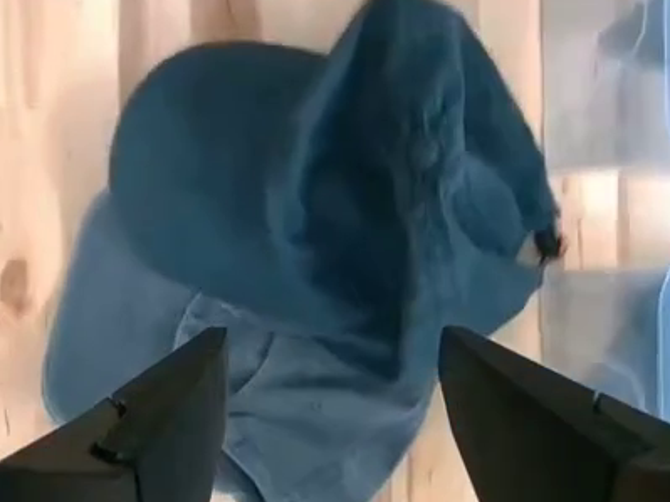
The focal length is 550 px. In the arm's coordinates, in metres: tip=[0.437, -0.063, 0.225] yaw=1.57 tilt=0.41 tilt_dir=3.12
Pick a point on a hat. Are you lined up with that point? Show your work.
Hat: at (318, 217)
Going straight down, the gripper lands at: (310, 303)
Error right in the picture: about 0.004 m
Error up in the picture: about 0.045 m
Picture right, in the arm's axes = (cos(yaw), sin(yaw)) = (cos(1.57), sin(1.57)) = (0.001, 1.000)
Picture up, in the arm's axes = (-sin(yaw), cos(yaw)) = (-1.000, 0.001)
Move = error right * picture right + error up * picture up = 0.004 * (0.001, 1.000) + 0.045 * (-1.000, 0.001) = (-0.045, 0.004) m
Target = tip + move = (0.437, -0.063) + (-0.045, 0.004) = (0.392, -0.059) m
Distance to move = sqrt((-0.045)^2 + 0.004^2) = 0.045 m
Lined up (within 0.02 m)? 0.045 >= 0.02, so no
